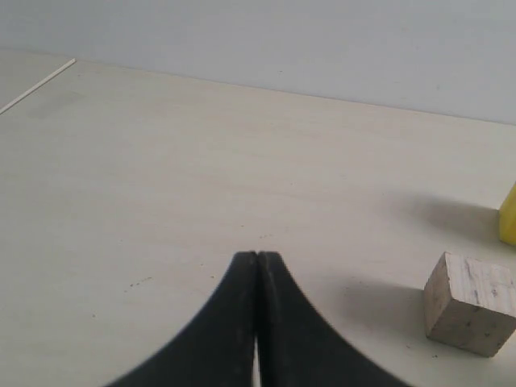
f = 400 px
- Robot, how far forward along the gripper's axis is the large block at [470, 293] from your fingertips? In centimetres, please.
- The large block at [470, 293]: 14.0 cm.
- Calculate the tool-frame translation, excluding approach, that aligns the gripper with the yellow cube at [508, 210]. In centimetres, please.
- In the end effector's frame, pointing the fingers straight at the yellow cube at [508, 210] calls for a shift of 26.6 cm right and 11.2 cm down.
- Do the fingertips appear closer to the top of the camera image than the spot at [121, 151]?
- No.
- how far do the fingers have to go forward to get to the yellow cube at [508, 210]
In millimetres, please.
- Approximately 286 mm.
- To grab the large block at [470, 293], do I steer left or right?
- Hmm, right.
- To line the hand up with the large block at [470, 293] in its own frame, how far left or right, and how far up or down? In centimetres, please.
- The in-plane displacement from the gripper axis to the large block at [470, 293] amounts to 15.2 cm right and 10.9 cm down.
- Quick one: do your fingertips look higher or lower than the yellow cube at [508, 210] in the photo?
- In the photo, the fingertips appear lower than the yellow cube at [508, 210].
